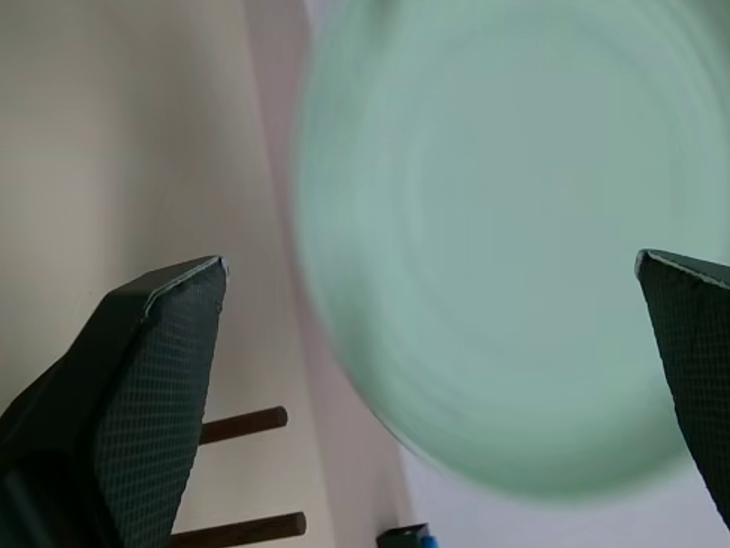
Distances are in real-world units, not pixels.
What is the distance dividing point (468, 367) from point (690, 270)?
0.352 ft

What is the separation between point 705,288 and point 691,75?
15.1 cm

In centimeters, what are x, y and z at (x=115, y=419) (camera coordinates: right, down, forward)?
(-2.6, 1.5, 6.3)

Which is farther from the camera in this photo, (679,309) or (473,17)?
(473,17)

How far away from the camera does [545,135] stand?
196mm

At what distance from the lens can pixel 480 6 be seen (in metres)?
0.189

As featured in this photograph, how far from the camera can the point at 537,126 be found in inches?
7.70

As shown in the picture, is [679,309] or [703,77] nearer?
[679,309]

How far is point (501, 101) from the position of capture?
0.194m

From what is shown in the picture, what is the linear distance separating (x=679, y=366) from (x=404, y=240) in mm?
108

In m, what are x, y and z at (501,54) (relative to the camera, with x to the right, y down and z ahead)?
(0.046, -0.074, 0.193)

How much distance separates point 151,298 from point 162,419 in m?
0.015

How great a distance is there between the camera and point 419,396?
17.9 centimetres

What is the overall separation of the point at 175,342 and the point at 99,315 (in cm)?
1.1

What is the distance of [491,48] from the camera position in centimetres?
19.3

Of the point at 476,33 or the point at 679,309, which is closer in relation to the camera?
the point at 679,309

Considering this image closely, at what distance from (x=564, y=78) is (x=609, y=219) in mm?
50

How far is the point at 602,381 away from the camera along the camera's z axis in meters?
0.187

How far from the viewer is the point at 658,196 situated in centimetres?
19.9

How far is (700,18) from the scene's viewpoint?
0.194 metres

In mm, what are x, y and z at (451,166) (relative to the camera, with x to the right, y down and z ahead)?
(28, -35, 191)
